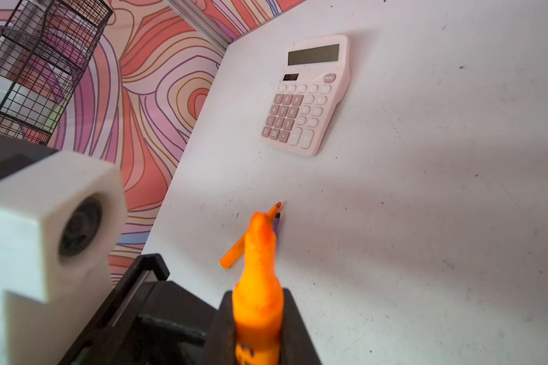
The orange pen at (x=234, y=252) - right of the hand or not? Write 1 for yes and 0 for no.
0

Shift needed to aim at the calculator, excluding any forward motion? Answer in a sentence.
Translate 8.5 cm to the right and 2.5 cm up.

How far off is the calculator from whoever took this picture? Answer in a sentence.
It's about 33.6 cm away.

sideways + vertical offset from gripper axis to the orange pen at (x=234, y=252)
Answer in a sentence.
The alignment correction needed for the orange pen at (x=234, y=252) in gripper coordinates is 2.2 cm to the left and 16.8 cm down.

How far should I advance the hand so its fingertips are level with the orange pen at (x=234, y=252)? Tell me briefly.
Close to 18.9 cm.

